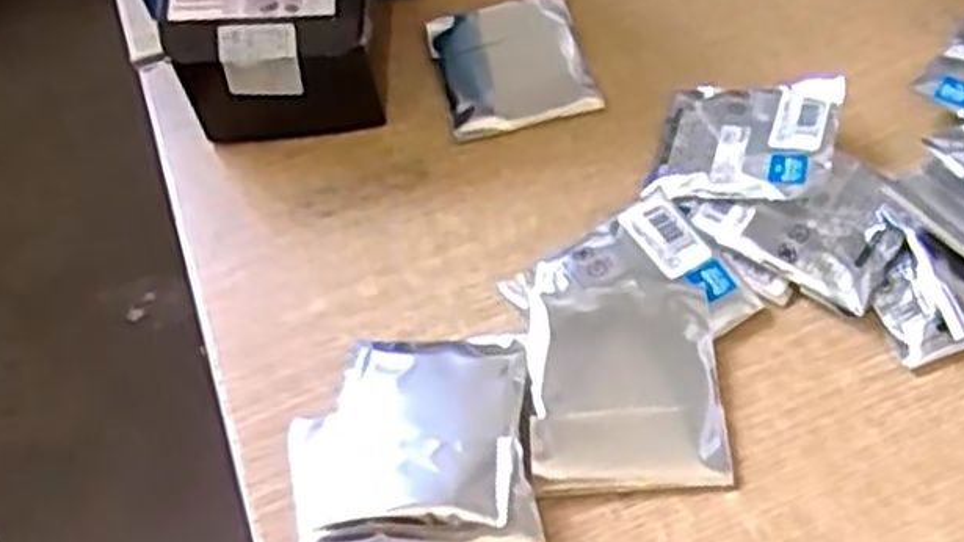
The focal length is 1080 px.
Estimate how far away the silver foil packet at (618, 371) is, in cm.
39.5
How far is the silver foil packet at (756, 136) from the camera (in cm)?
45.5
